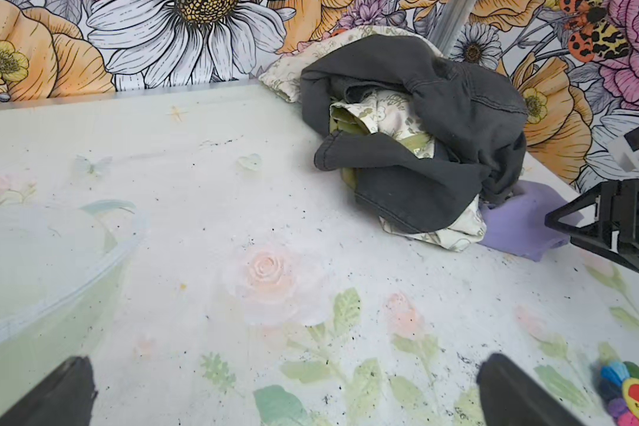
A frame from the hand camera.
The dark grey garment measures 32.9 cm across.
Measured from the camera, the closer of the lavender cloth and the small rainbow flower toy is the small rainbow flower toy.
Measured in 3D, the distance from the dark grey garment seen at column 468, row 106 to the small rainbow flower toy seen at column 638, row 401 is 33.4 cm.
